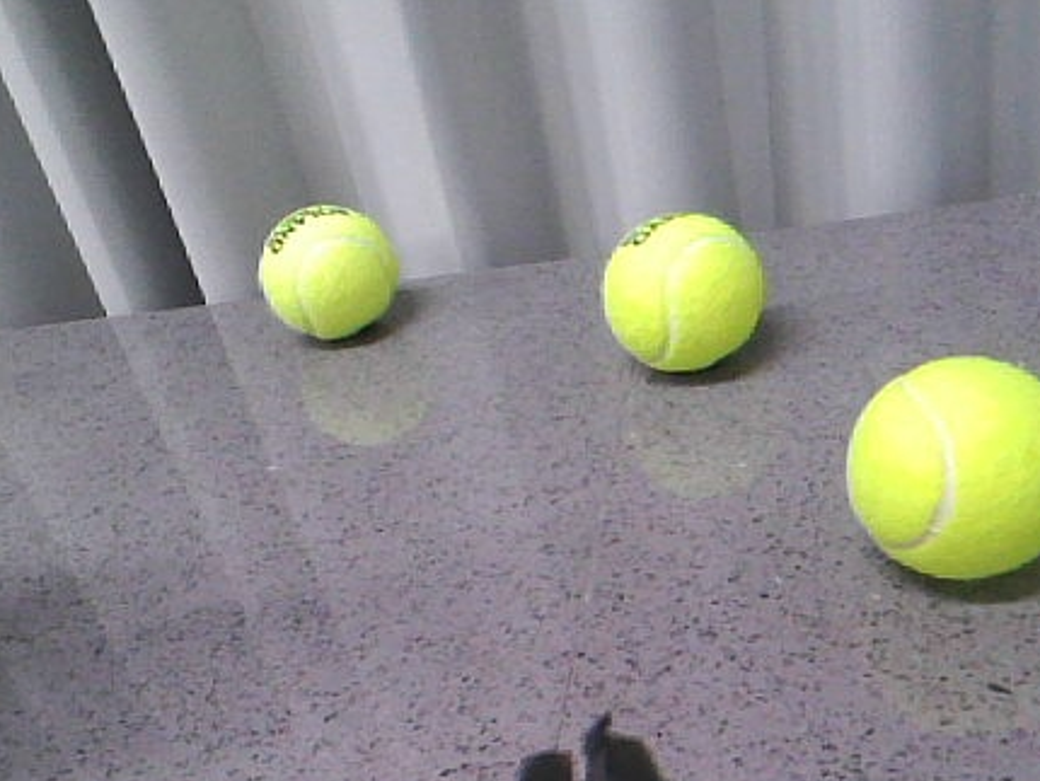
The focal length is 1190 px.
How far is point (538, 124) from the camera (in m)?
0.657
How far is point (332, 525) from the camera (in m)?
0.467
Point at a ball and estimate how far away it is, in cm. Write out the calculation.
Pixel: (968, 446)
Endpoints: (966, 356), (966, 579)
Apparent span = 579 − 356 = 223 px
Actual span ≈ 6.5 cm
Depth = focal length × actual span / apparent span = 1190 × 6.5 / 223 = 34.7 cm
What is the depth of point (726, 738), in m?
0.330
